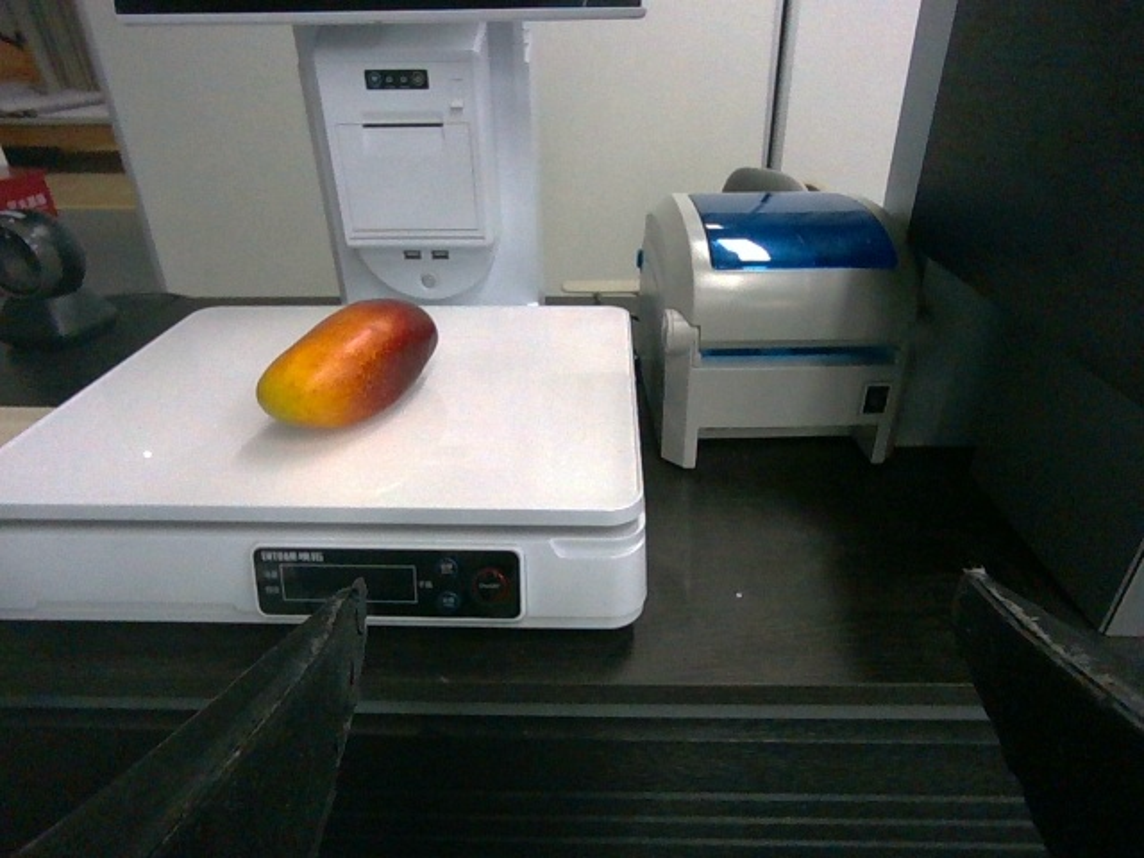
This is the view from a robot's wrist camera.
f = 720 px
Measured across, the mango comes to 0.059 m.
